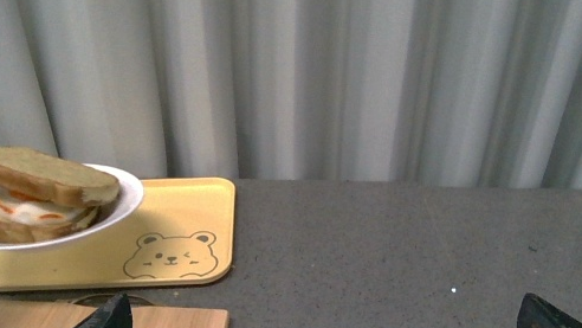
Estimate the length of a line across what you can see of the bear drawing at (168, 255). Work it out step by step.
Real size ≈ 9.6 cm
Opposite edges: (131, 257), (212, 253)
Apparent size = √((212 - 131)² + (257 - 253)²) = 81 px
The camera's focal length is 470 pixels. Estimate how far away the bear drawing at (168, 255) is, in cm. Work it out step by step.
Depth = focal length × real size / apparent size = 470 × 9.6 / 81 = 55.7 cm
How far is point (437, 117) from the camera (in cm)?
69.3
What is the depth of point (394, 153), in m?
0.696
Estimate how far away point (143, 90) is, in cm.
66.8
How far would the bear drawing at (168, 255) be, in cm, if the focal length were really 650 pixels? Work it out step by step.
Depth = focal length × real size / apparent size = 650 × 9.6 / 81 = 77.0 cm
